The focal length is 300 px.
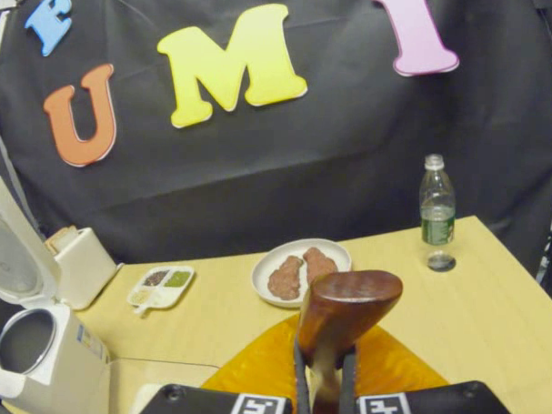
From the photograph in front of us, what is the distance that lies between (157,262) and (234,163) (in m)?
0.429

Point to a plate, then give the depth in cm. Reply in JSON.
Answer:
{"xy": [299, 268], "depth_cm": 57.6}

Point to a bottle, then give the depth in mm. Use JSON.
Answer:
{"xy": [436, 214], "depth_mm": 414}

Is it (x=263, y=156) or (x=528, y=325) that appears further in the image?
(x=263, y=156)

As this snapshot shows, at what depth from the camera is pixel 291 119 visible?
0.657 metres

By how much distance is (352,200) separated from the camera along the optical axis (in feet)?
2.300

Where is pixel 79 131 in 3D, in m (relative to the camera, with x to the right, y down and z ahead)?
(-0.605, -0.247, 0.706)

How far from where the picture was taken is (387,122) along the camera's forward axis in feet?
2.009

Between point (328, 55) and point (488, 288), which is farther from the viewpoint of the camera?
point (328, 55)

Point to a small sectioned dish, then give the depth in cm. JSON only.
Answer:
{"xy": [161, 287], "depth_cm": 62.7}

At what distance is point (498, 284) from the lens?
1.168 ft

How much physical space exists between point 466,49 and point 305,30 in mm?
407

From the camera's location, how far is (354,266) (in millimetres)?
541

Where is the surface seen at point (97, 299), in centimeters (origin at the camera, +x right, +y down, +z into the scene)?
(-50.2, 28.4, 65.6)

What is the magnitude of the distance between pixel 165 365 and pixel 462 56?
97.3cm

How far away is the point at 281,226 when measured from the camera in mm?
751

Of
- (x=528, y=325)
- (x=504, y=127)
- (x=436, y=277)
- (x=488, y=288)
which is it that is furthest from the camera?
(x=504, y=127)

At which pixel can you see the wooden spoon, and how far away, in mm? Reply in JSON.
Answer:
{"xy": [342, 305], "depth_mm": 80}

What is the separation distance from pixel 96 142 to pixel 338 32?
73.1 centimetres

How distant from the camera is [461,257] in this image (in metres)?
0.454

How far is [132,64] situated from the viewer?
2.104ft
